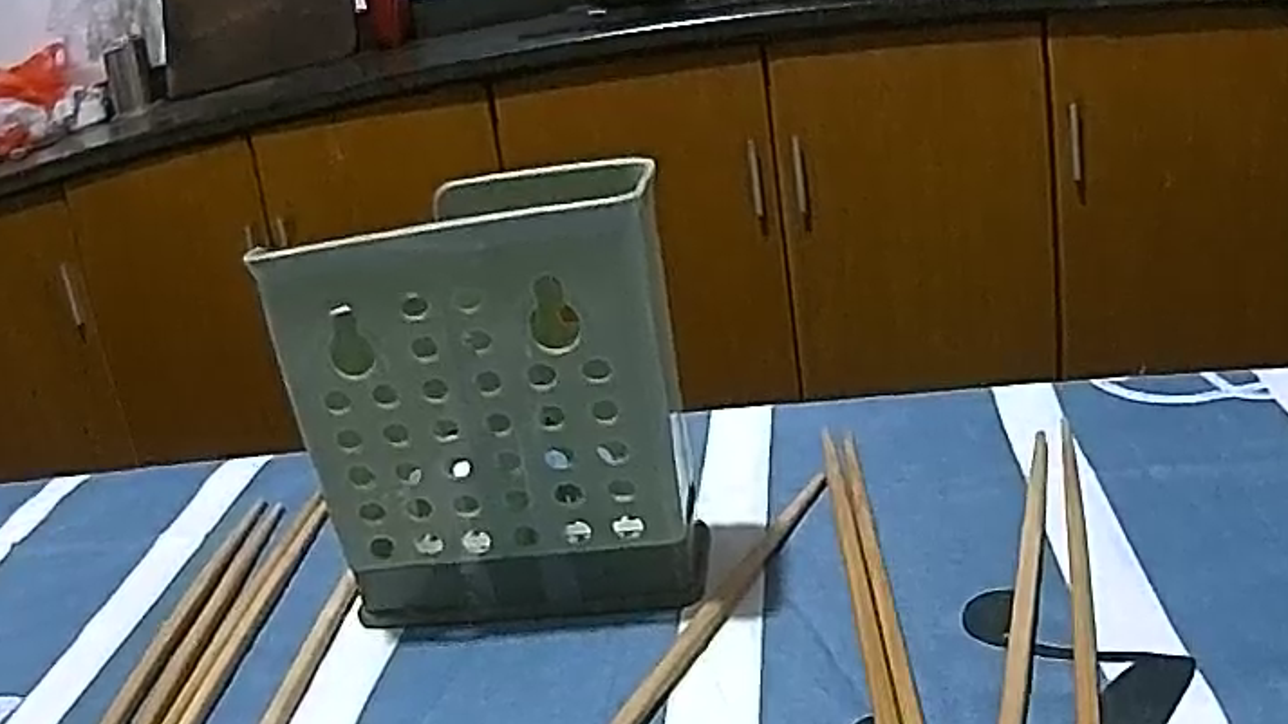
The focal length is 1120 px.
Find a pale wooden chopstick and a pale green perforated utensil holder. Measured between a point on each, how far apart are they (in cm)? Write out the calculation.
Pale wooden chopstick: at (199, 591), depth ≈ 41.4 cm
Pale green perforated utensil holder: at (481, 363), depth ≈ 34.7 cm
Difference in the image plane ≈ 17.1 cm
Depth difference = 41.4 − 34.7 = 6.7 cm
Distance = √(difference in the image plane² + depth difference²) = √(17.1² + 6.7²) = 18.4 cm
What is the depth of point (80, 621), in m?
0.408
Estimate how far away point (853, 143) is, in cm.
148.8
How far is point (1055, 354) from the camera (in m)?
1.629
